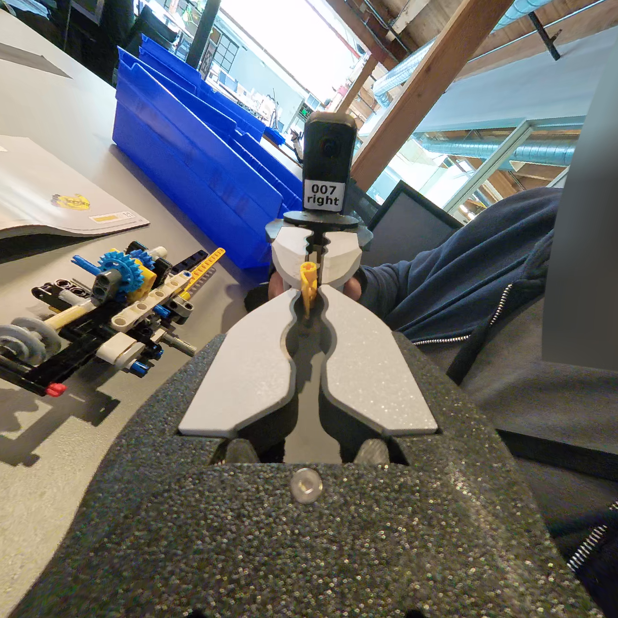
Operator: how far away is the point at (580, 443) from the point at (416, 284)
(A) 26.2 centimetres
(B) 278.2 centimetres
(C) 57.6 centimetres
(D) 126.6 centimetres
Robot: A
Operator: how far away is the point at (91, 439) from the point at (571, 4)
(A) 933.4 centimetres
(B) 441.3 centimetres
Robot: B
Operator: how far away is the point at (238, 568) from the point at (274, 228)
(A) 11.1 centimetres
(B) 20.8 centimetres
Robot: B
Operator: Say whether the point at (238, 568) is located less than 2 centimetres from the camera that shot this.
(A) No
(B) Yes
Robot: A
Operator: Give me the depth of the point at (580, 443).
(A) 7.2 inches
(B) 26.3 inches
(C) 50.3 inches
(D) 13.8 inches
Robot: A
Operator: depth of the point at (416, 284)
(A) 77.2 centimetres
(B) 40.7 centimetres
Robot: B
